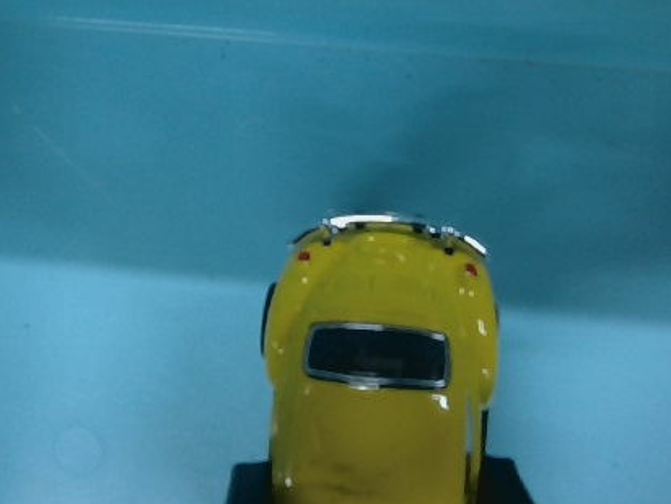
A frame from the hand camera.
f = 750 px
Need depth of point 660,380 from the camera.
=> 19.0cm.
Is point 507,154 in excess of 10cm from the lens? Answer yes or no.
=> Yes.
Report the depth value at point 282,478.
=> 14.1cm.
